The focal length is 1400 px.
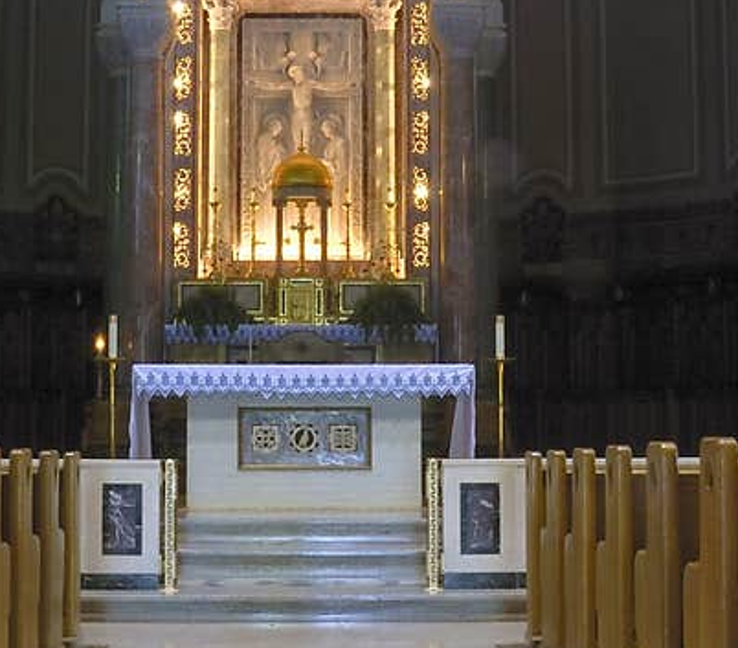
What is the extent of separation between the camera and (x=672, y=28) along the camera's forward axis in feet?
47.3

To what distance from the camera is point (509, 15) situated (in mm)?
14903

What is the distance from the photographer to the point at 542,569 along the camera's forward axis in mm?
6196

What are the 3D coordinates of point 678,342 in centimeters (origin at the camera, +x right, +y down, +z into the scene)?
(300, 19, 1383)

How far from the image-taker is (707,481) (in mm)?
3526

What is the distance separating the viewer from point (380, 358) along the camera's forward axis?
10.9 metres

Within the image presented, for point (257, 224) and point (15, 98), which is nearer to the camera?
point (257, 224)

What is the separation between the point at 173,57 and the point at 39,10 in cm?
331

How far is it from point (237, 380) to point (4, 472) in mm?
3819

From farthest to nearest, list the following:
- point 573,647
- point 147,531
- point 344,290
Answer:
1. point 344,290
2. point 147,531
3. point 573,647

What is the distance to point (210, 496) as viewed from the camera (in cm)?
910

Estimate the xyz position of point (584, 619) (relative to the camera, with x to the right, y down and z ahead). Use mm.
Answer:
(800, 1100, 5190)

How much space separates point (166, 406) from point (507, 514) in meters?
3.50

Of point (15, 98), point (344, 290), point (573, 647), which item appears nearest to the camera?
point (573, 647)

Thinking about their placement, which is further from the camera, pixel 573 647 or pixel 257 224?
pixel 257 224

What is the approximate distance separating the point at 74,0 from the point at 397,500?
25.6 ft

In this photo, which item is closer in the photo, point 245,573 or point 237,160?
point 245,573

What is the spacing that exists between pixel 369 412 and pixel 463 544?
1.43 meters

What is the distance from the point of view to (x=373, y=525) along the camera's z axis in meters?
8.79

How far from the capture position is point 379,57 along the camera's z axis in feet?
40.5

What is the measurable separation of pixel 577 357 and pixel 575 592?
8933mm

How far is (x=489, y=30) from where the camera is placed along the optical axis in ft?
39.8

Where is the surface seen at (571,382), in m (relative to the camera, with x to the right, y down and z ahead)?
(2.03, 0.60, 14.17)
